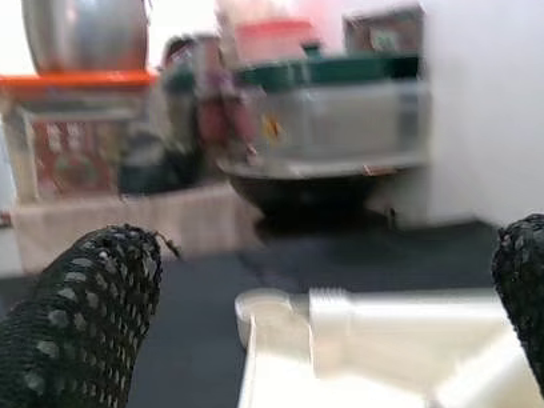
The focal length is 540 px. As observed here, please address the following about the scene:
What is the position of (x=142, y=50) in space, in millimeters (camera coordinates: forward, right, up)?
(1149, -272, 323)

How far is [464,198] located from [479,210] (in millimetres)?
37

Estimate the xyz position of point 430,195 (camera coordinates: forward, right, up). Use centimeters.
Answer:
(96.9, 28.4, 1.6)

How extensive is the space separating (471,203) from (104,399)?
874 mm

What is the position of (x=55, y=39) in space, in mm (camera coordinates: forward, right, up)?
(1077, -425, 323)

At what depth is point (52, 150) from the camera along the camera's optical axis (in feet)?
3.530

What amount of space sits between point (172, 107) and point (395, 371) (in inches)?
34.40

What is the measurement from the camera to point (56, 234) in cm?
108.2

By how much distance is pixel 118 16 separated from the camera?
109.9cm

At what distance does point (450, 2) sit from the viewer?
86.7cm

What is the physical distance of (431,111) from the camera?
3.085 feet

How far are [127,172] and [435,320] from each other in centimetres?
81.5

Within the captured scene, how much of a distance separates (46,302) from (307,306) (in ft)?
1.401

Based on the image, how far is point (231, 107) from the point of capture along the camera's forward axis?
1.220m

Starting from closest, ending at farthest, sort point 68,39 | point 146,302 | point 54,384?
point 54,384 < point 146,302 < point 68,39

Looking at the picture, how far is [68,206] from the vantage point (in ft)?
3.568

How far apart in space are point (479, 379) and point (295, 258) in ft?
1.374

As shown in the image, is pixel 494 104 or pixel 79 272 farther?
pixel 494 104

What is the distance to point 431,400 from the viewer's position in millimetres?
310

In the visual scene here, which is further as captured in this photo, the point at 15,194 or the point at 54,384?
the point at 15,194

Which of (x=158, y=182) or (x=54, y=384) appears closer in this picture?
(x=54, y=384)

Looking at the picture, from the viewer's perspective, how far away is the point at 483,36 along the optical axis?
32.07 inches

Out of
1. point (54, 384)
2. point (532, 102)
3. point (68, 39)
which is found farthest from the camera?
point (68, 39)
